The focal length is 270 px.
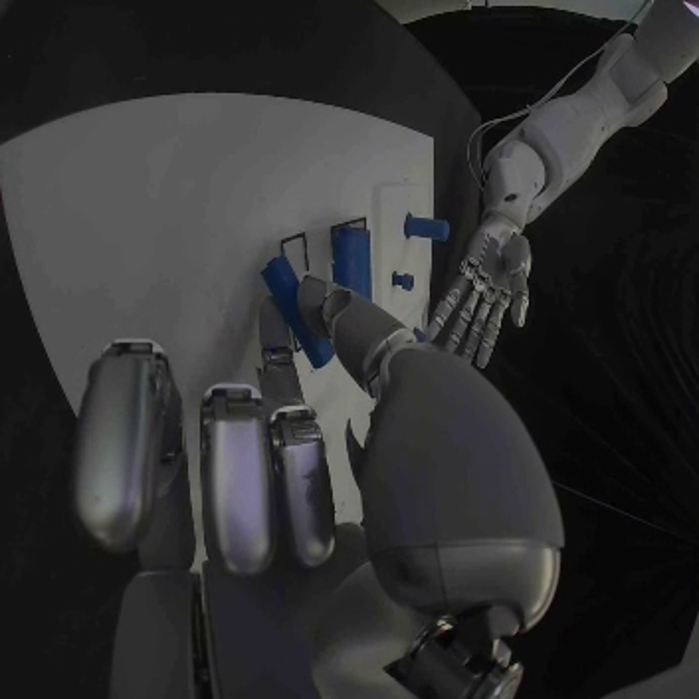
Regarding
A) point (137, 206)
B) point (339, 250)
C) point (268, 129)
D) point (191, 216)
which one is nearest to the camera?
point (137, 206)

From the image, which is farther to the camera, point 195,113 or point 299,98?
point 299,98

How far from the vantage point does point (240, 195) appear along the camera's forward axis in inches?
4.91

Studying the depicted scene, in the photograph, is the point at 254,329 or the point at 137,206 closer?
the point at 137,206

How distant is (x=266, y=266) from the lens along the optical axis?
146 millimetres

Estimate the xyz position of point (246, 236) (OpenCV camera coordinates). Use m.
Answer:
(-0.055, -0.049, 0.133)

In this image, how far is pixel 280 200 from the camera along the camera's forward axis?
14.6 cm

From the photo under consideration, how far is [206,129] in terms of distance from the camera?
0.337 feet

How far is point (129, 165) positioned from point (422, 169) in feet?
0.989

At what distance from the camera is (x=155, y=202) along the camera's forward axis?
0.091 meters

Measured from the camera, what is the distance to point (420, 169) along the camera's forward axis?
0.950 feet

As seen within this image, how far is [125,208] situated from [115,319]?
3.7cm

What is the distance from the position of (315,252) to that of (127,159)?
11.0 centimetres

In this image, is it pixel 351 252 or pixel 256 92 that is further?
pixel 351 252

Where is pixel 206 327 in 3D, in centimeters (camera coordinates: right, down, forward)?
(-7.2, -1.0, 12.3)

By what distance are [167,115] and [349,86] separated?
14.4 centimetres

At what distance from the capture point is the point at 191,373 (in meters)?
0.119

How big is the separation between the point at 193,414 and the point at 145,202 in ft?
0.281

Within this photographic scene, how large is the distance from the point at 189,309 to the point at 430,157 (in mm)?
325

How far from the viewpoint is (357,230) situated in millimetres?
168

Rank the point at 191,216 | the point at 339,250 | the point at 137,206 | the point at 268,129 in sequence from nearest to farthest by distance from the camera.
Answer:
the point at 137,206 → the point at 191,216 → the point at 268,129 → the point at 339,250

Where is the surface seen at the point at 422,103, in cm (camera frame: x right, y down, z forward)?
(9.2, -24.3, 27.4)

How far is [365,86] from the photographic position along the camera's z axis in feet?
0.615
